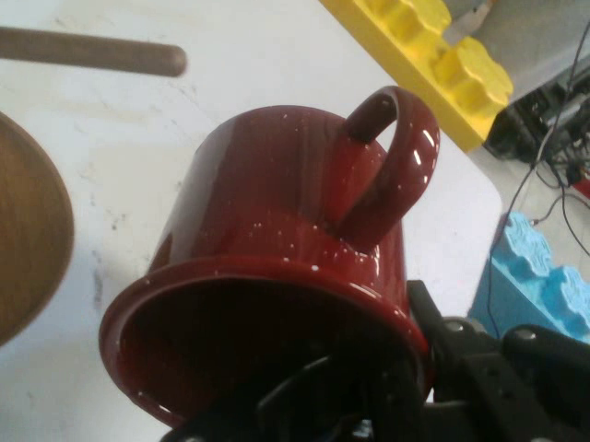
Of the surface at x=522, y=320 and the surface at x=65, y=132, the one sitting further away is the surface at x=522, y=320.
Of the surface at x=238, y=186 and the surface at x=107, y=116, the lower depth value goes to the surface at x=238, y=186.
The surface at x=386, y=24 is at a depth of 88.1 cm.
